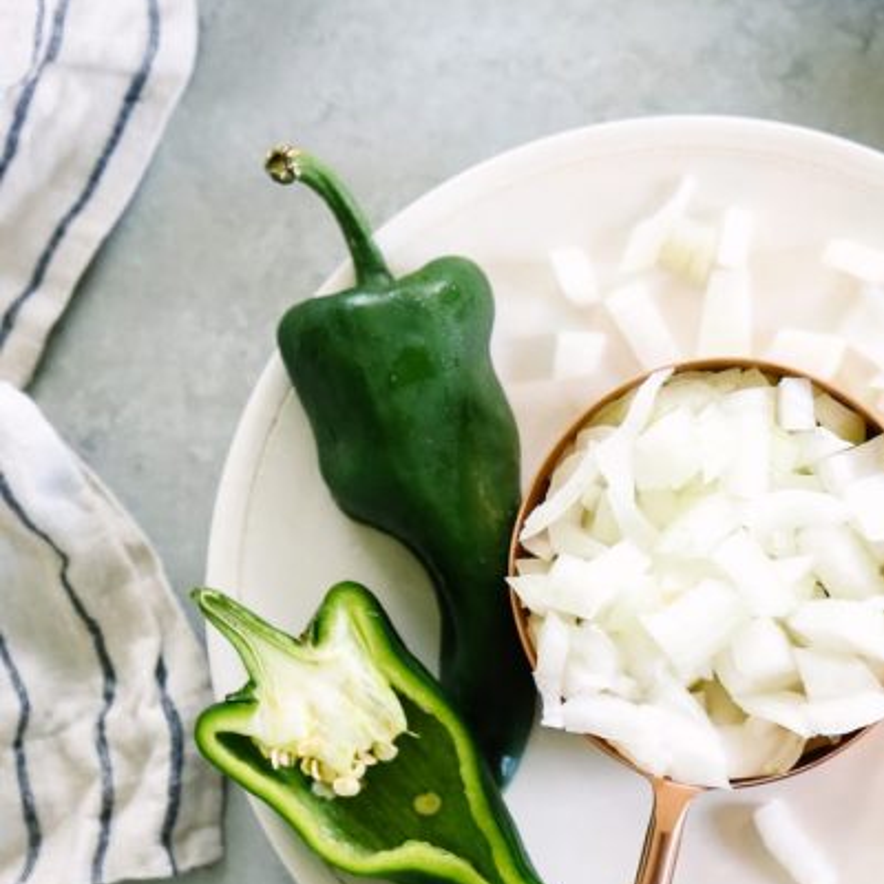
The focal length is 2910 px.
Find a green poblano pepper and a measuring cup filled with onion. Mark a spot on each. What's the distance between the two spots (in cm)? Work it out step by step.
Green poblano pepper: pixel (421, 447), depth ≈ 63.4 cm
Measuring cup filled with onion: pixel (699, 686), depth ≈ 62.4 cm
Gap across the image ≈ 7.9 cm
Depth gap = 63.4 - 62.4 = 1.0 cm
Distance = sqrt(gap across the image^2 + depth gap^2) = sqrt(7.9^2 + 1.0^2) = 8.0 cm
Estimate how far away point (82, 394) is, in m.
0.70
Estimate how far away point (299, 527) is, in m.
0.66
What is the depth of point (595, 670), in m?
0.61
